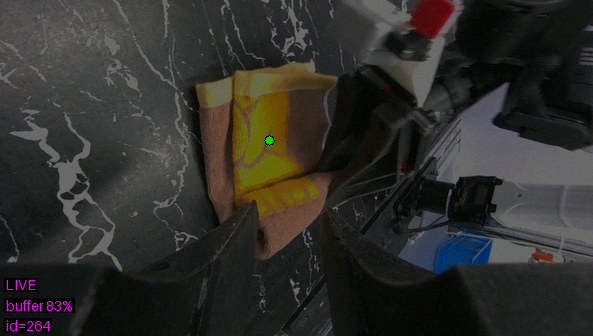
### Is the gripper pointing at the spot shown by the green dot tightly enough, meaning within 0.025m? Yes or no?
No

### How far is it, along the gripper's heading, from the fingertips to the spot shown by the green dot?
Around 0.10m

